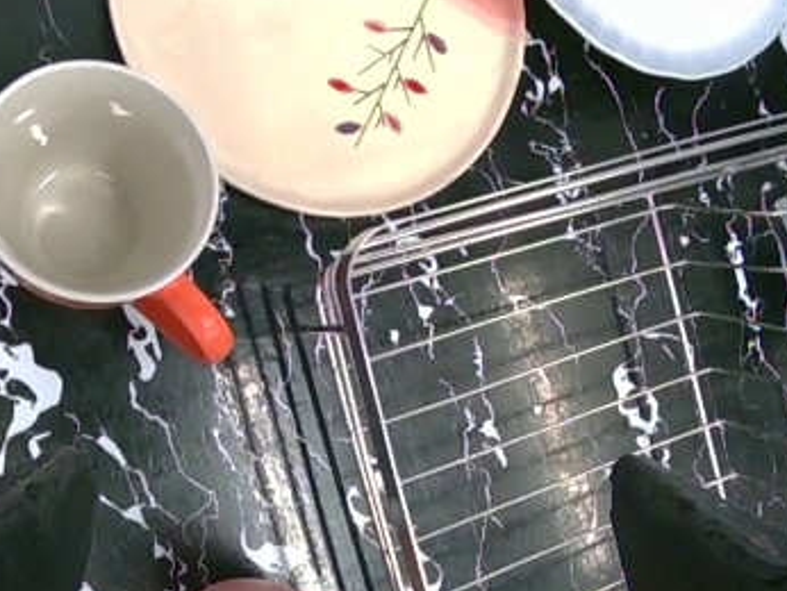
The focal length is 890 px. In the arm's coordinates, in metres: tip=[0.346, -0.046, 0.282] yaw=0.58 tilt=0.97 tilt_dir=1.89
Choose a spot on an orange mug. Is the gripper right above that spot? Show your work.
Orange mug: pixel (87, 169)
Spot straight below the gripper: (152, 428)
Gap right in the picture ≈ -0.033 m
Gap up in the picture ≈ 0.111 m
Picture right, in the arm's axes = (cos(yaw), sin(yaw)) = (cos(0.58), sin(0.58)) = (0.836, 0.548)
Picture up, in the arm's axes = (-sin(yaw), cos(yaw)) = (-0.548, 0.836)
Move = gap right × picture right + gap up × picture up = -0.033 × (0.836, 0.548) + 0.111 × (-0.548, 0.836) = (-0.088, 0.075) m
Goal = tip + move = (0.346, -0.046) + (-0.088, 0.075) = (0.258, 0.029) m
Distance to move = √((-0.088)² + 0.075²) = 0.116 m
Lined up (within 0.02 m)? 0.116 ≥ 0.02, so no
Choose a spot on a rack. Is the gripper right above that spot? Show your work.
Rack: pixel (553, 328)
Spot straight below the gripper: (152, 428)
Gap right in the picture ≈ 0.210 m
Gap up in the picture ≈ 0.054 m
Picture right, in the arm's axes = (cos(yaw), sin(yaw)) = (cos(0.58), sin(0.58)) = (0.836, 0.548)
Picture up, in the arm's axes = (-sin(yaw), cos(yaw)) = (-0.548, 0.836)
Move = gap right × picture right + gap up × picture up = 0.210 × (0.836, 0.548) + 0.054 × (-0.548, 0.836) = (0.146, 0.160) m
Goal = tip + move = (0.346, -0.046) + (0.146, 0.160) = (0.492, 0.114) m
Distance to move = √(0.146² + 0.160²) = 0.217 m
Lined up (within 0.02 m)? 0.217 ≥ 0.02, so no
